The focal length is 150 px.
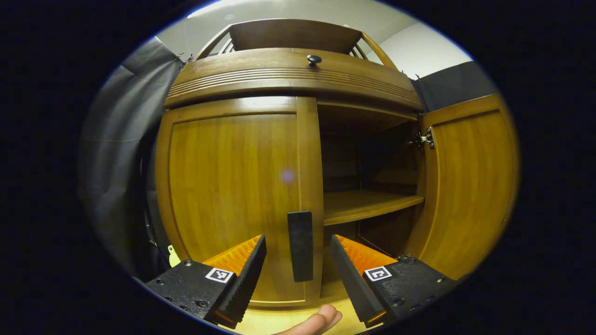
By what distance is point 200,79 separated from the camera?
17.1cm

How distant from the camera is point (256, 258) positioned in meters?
0.104

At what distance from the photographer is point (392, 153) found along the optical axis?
1.200 feet

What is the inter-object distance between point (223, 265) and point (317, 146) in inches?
7.40

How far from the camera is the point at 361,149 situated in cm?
53.7

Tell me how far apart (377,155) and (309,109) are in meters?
0.349

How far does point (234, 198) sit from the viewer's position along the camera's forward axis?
7.18 inches

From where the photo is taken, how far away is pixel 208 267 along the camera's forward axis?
64mm

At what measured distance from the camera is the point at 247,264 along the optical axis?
0.283 feet

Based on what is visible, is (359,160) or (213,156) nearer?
(213,156)

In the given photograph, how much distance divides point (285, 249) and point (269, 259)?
3.4 centimetres

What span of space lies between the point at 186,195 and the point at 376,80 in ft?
1.356

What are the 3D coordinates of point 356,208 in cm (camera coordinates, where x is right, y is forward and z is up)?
(10.6, 24.0, -7.7)

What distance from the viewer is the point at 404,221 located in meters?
0.305

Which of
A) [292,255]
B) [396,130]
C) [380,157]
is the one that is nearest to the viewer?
[292,255]

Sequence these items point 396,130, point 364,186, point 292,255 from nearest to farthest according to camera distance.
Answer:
point 292,255 < point 396,130 < point 364,186

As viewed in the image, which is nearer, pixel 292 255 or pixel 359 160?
pixel 292 255

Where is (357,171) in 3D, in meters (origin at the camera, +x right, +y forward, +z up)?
(0.241, 0.558, -0.006)

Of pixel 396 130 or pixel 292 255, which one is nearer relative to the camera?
pixel 292 255

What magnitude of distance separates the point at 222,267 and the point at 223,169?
5.58 inches

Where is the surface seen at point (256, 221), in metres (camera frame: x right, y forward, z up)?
(-0.055, 0.185, -0.078)

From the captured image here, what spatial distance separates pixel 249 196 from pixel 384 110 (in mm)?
297

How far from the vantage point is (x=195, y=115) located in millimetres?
174
